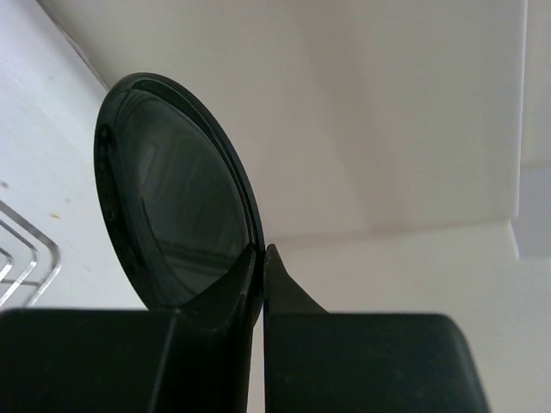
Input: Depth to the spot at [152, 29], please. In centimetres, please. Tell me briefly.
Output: The camera sees the spot at [152, 29] at a depth of 44.5 cm.
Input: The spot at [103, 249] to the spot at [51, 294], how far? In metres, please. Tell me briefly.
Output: Measured point to point, the spot at [103, 249] and the spot at [51, 294] are 0.092 m apart.
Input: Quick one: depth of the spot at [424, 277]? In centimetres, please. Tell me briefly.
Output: Measured from the camera, the spot at [424, 277] is 55.1 cm away.
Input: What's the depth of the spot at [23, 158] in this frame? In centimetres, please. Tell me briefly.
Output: Looking through the camera, the spot at [23, 158] is about 40.6 cm away.
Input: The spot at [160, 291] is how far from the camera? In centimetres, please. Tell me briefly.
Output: The distance between the lens and the spot at [160, 291] is 19.3 cm.
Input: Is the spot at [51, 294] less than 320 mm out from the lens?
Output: no
